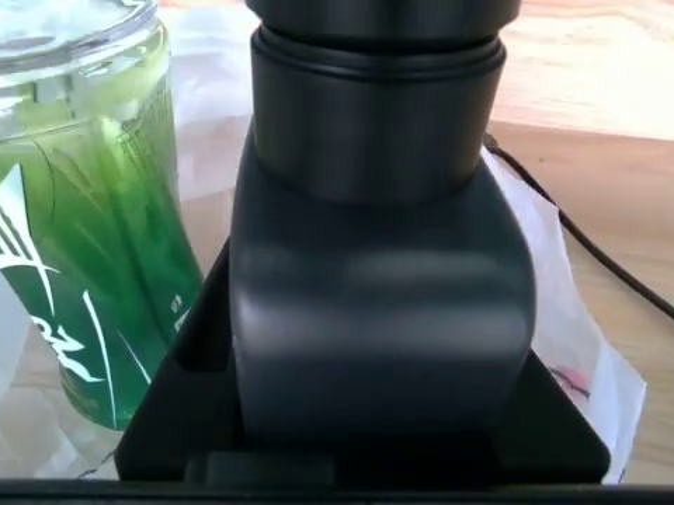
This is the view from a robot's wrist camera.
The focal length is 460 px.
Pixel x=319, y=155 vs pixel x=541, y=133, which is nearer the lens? Closer: pixel x=319, y=155
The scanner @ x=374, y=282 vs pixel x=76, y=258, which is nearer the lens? Closer: the scanner @ x=374, y=282
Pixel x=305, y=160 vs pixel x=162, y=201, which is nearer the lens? Closer: pixel x=305, y=160
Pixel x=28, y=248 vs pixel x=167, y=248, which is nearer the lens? Closer: pixel x=28, y=248
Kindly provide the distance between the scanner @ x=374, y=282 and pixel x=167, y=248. Close to 11.1 centimetres.
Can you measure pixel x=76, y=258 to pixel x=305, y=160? That's roughly 9.4 centimetres.
